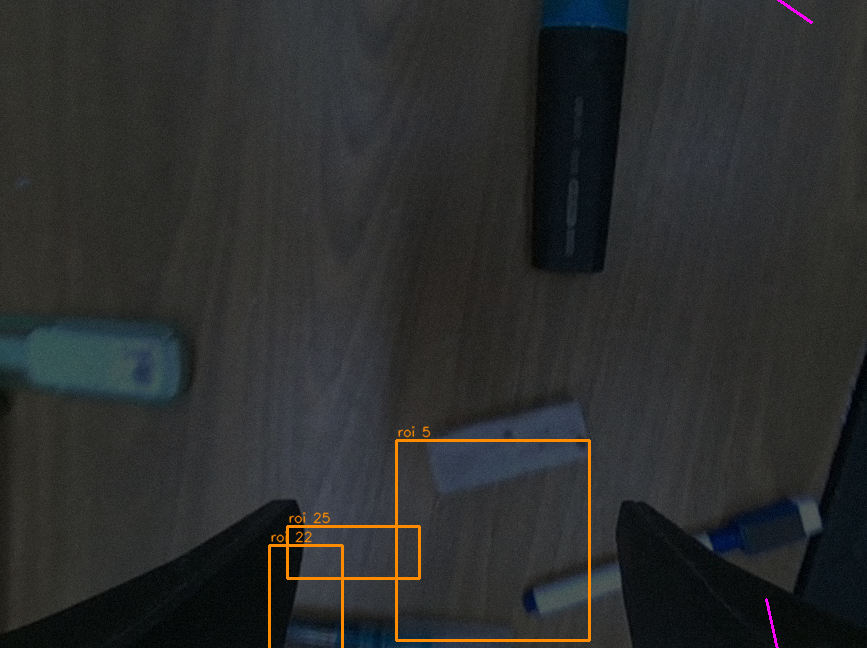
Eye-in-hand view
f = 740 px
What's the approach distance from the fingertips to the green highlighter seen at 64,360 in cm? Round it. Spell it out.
nine centimetres
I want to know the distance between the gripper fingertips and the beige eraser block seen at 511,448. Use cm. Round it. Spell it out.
ten centimetres
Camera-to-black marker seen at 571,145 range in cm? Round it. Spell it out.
twenty-three centimetres
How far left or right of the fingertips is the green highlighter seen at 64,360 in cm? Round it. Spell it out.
left: thirteen centimetres
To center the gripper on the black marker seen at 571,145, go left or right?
right
